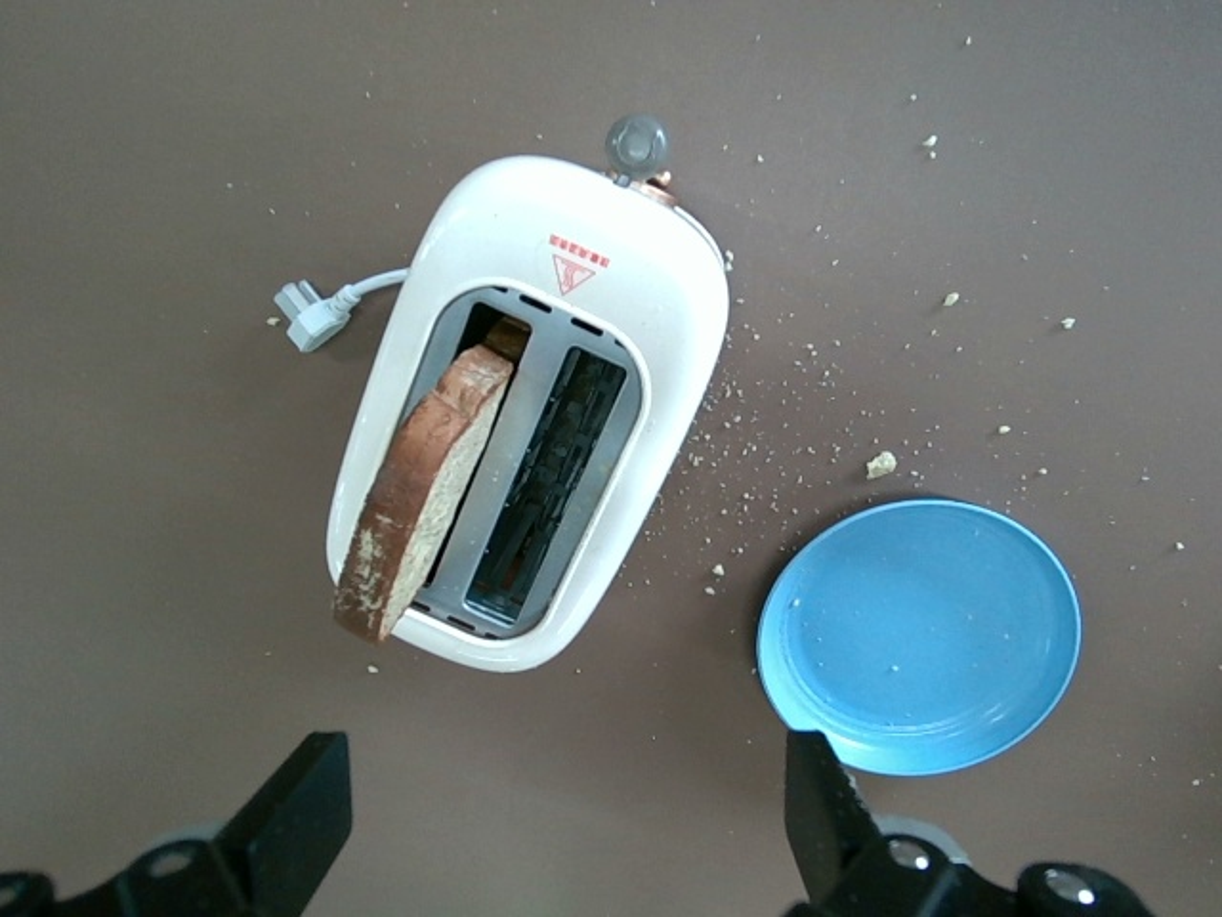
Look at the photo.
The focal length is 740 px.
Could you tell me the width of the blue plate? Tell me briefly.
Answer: The breadth of the blue plate is about 7.8 in.
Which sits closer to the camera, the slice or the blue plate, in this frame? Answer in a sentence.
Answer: Of the blue plate and the slice, the one nearer the lens is the slice.
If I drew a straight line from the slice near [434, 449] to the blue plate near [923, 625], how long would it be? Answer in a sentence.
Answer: The distance from the slice near [434, 449] to the blue plate near [923, 625] is 14.5 in.
